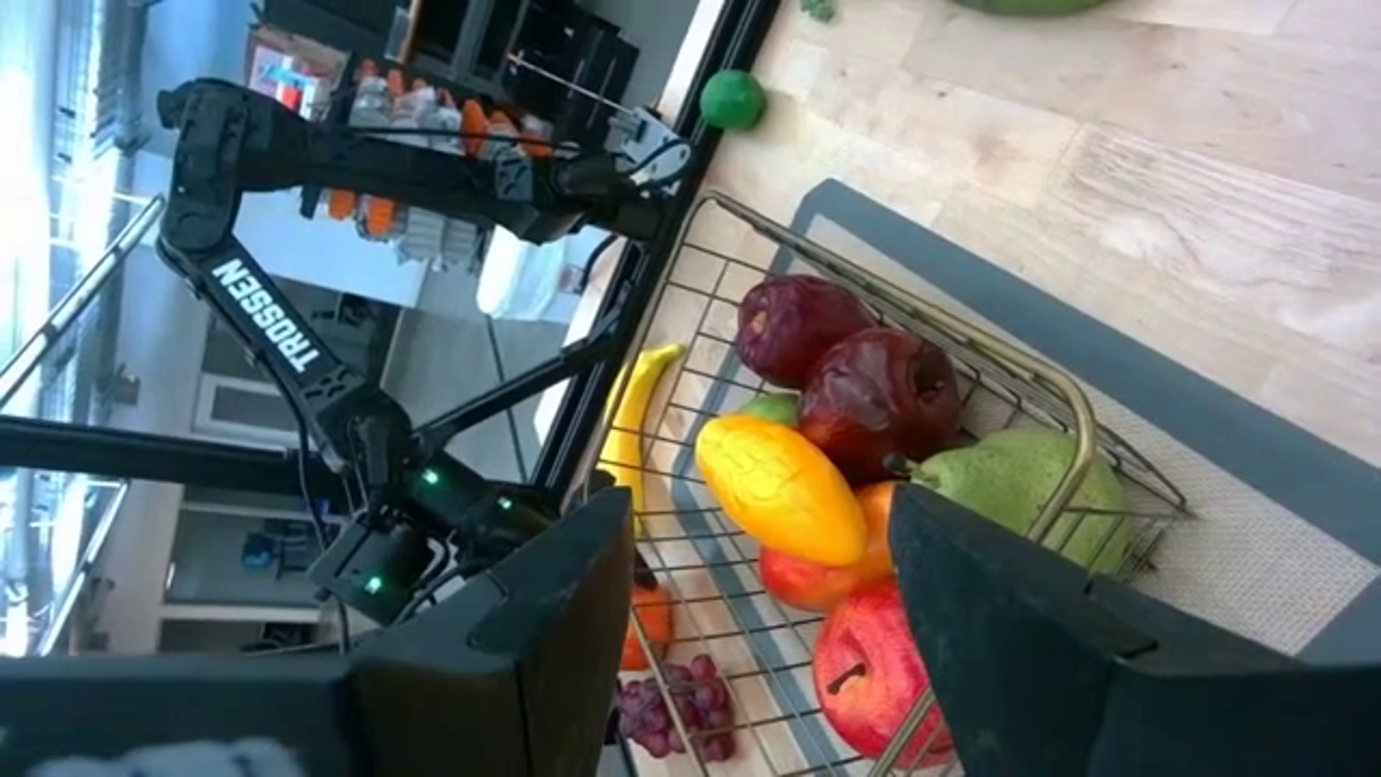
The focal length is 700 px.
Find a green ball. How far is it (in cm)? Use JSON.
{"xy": [736, 96], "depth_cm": 58.3}
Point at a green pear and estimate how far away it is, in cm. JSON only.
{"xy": [1000, 475], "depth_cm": 25.8}
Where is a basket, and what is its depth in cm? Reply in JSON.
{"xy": [756, 635], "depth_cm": 48.1}
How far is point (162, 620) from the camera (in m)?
4.840
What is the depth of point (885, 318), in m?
0.430
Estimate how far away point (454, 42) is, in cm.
357.3
